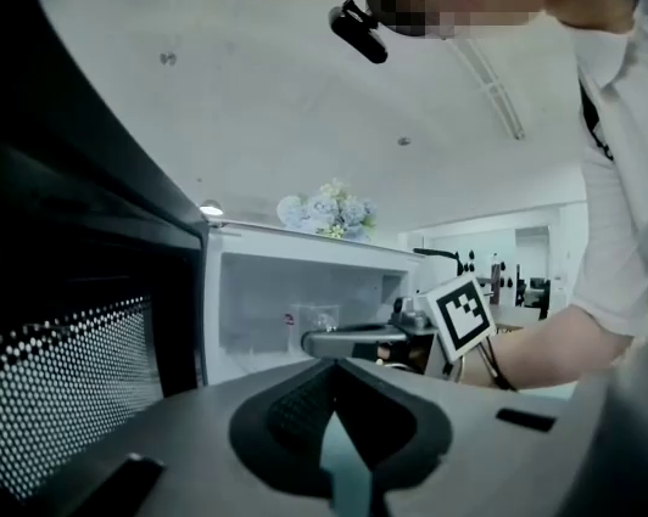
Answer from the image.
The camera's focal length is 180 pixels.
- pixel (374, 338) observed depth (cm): 16.2
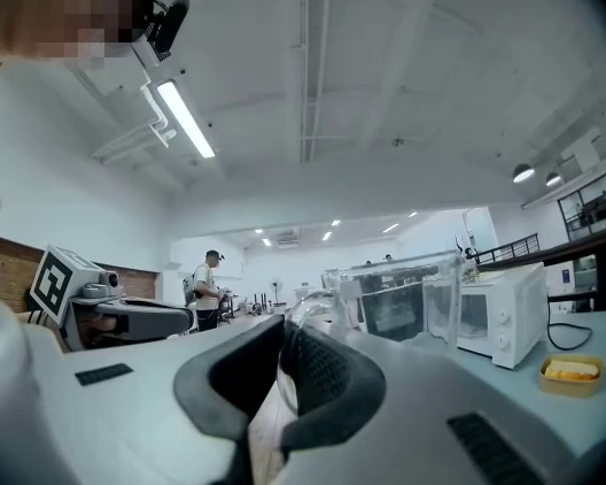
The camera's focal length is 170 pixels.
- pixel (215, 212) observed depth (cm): 310.8
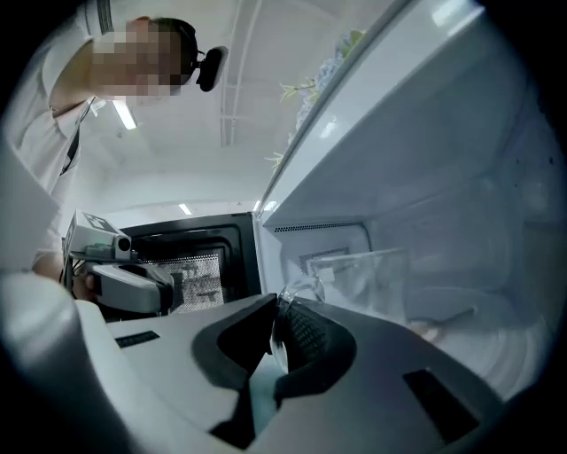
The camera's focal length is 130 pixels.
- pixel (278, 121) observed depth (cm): 237.9
